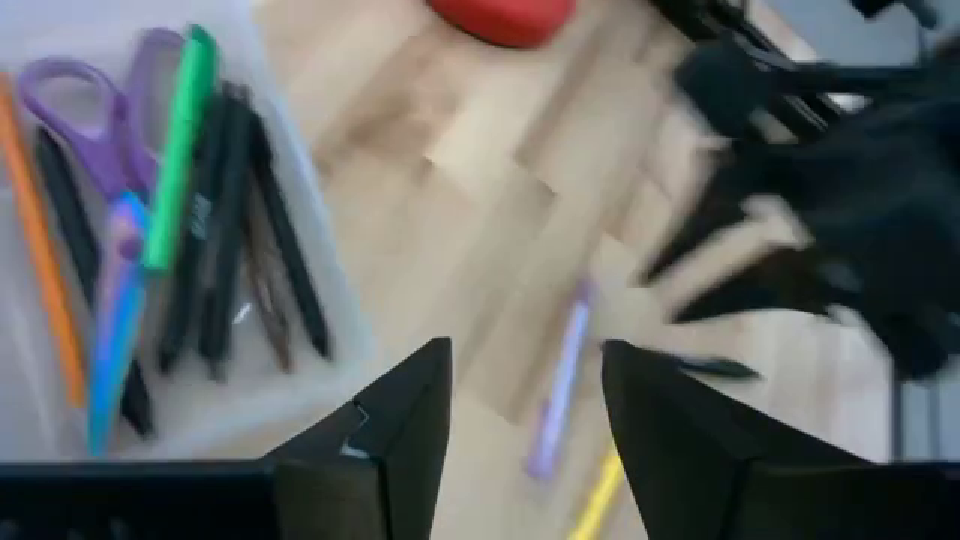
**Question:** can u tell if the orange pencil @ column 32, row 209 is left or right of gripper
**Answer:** Left, I think.

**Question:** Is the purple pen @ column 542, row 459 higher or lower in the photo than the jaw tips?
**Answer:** The purple pen @ column 542, row 459 is lower in the photo.

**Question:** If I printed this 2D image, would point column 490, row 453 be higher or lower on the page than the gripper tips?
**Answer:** Point column 490, row 453 is lower in the 2D image.

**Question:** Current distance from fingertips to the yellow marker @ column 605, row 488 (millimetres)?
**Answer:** My estimate: 206mm.

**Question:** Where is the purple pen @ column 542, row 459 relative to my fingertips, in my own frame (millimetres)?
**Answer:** Should be 22mm to the right, 133mm down and 122mm forward.

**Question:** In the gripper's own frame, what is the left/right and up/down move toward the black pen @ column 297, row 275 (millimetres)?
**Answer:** To center the black pen @ column 297, row 275 on the tool axis, the gripper moves 102mm to the left and 26mm down.

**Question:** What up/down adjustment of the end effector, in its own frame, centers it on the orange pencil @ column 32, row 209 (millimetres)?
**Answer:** Offset is 13mm up.

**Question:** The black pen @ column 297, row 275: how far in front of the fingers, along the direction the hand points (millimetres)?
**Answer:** 126mm in the pointing direction.

